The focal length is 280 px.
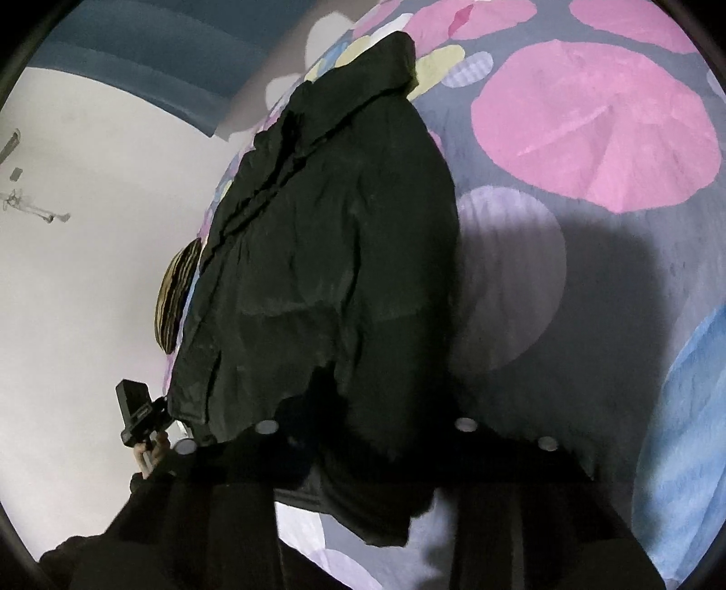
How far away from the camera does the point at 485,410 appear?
0.306 feet

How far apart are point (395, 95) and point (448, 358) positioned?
0.655ft

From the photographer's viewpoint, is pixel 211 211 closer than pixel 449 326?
No

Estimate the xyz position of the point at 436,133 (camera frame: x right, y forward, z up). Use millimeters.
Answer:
(44, 151, 111)

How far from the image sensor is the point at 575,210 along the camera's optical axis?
8.1 cm

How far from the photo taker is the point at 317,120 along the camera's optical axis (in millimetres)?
243

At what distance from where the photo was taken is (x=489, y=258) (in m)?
0.108

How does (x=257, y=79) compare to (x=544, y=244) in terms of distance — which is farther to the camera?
(x=257, y=79)

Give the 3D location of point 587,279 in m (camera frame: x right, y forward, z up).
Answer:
(0.076, 0.075, 0.009)

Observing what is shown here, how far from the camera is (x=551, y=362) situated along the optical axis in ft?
0.260

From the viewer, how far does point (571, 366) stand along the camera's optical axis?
73mm

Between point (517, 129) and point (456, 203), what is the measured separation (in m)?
0.055

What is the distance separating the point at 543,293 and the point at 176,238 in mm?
1530

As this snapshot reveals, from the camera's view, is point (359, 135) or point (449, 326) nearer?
point (449, 326)

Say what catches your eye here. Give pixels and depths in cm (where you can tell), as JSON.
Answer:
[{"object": "white wall", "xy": [90, 295]}, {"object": "striped cushion", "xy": [177, 299], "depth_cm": 73.9}, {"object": "bed sheet", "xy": [590, 127]}]

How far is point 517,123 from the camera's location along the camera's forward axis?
0.106 meters

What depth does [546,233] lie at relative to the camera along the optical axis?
0.090m

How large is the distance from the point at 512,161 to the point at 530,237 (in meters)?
0.043
